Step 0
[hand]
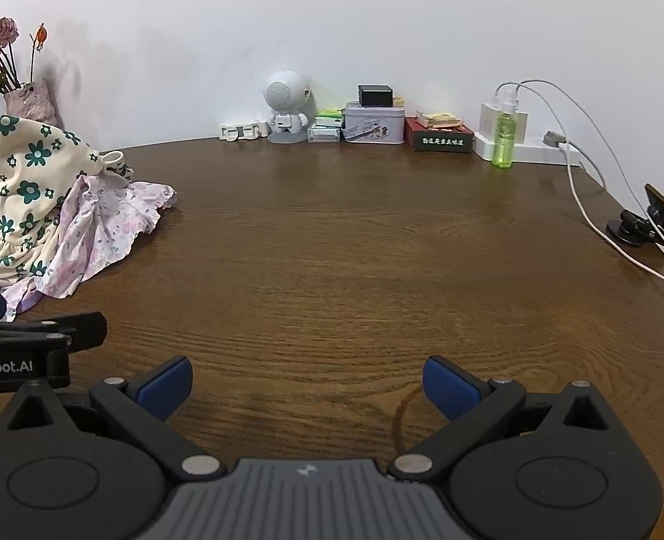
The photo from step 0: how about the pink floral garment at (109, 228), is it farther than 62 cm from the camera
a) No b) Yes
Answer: a
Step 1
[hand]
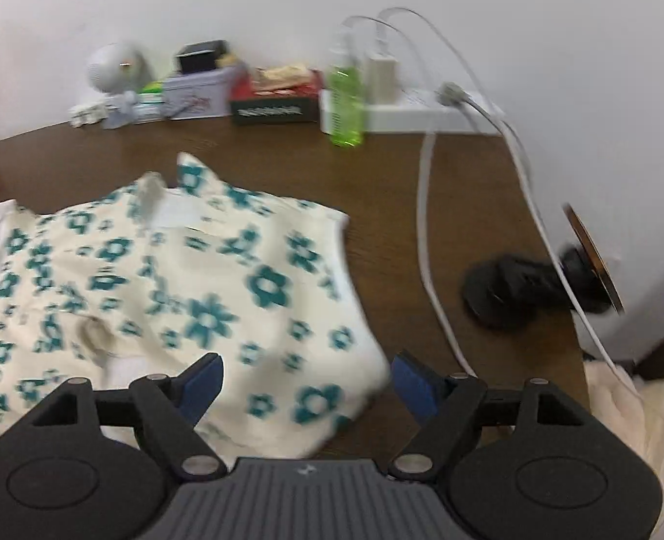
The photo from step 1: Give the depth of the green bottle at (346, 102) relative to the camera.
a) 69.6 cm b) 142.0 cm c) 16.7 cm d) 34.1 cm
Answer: d
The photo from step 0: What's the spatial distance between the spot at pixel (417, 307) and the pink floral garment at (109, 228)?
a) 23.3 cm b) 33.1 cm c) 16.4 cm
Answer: b
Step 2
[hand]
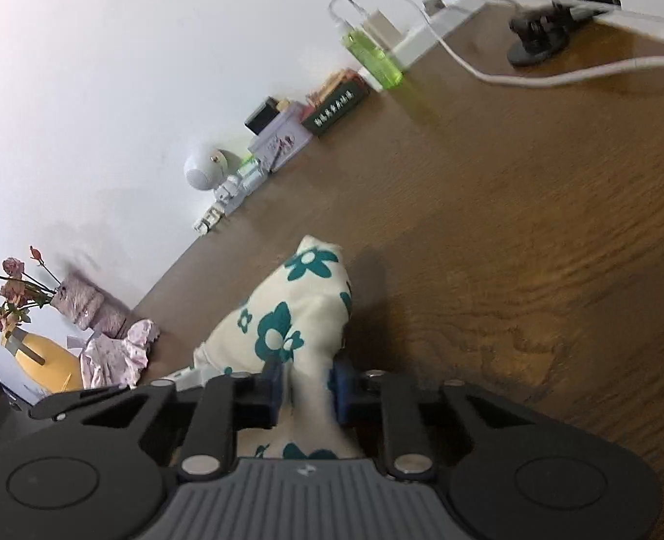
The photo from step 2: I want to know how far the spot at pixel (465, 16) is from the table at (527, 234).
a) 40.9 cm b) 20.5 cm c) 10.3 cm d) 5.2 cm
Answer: a
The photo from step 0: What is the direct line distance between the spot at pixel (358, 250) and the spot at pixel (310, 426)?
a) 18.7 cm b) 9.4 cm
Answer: a
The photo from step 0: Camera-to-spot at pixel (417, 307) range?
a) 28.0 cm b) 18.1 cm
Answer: a
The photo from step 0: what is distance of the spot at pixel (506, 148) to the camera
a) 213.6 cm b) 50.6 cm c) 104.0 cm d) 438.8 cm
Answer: b
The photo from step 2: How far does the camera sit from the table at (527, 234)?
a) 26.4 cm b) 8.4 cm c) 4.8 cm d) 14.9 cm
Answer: d
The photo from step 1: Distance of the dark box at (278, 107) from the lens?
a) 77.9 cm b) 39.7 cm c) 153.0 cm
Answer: b
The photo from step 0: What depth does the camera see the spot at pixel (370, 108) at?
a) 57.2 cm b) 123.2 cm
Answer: a
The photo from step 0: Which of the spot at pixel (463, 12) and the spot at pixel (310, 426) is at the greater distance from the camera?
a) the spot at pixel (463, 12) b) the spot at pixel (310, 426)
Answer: a
